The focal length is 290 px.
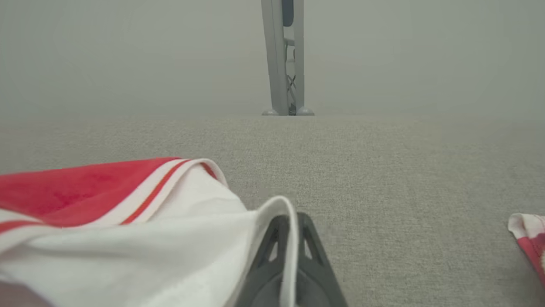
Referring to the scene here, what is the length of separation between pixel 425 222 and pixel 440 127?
0.162 m

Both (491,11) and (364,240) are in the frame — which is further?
(491,11)

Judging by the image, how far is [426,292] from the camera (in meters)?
0.143

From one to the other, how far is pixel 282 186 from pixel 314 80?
440mm

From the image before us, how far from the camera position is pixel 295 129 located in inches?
12.62

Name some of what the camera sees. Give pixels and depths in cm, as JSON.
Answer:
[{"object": "grey post", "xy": [278, 38], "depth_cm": 58.6}]

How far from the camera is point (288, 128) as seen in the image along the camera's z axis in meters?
0.324

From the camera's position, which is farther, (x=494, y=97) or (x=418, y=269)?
(x=494, y=97)

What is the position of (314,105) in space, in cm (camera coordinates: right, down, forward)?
(9.1, -10.2, 65.3)

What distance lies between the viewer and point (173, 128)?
34.1 centimetres

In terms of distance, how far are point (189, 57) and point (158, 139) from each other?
35.4 centimetres

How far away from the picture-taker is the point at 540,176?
0.730 feet

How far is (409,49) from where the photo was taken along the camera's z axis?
55.6 cm

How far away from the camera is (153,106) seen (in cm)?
68.6

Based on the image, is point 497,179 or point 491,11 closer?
point 497,179

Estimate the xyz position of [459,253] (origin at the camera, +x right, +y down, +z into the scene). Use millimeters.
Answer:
(113, 60, 163)

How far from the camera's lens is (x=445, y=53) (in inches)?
21.62

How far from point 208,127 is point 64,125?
188mm
